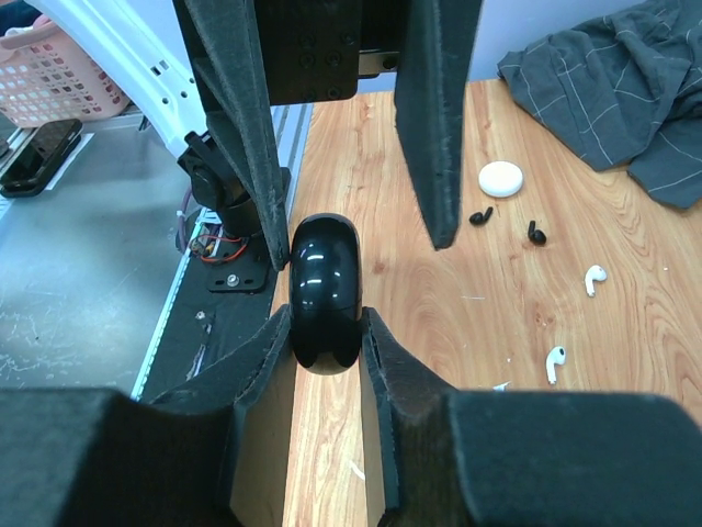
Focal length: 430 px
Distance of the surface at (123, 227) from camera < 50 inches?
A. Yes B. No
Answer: A
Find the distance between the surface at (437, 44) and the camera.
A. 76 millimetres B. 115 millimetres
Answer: B
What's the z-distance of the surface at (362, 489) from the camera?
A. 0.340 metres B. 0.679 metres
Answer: A
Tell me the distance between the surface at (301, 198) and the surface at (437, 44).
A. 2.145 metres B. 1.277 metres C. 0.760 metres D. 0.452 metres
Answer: D
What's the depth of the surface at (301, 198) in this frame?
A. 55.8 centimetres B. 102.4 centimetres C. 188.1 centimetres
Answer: A
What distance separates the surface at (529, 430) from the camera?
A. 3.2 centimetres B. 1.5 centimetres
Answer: A
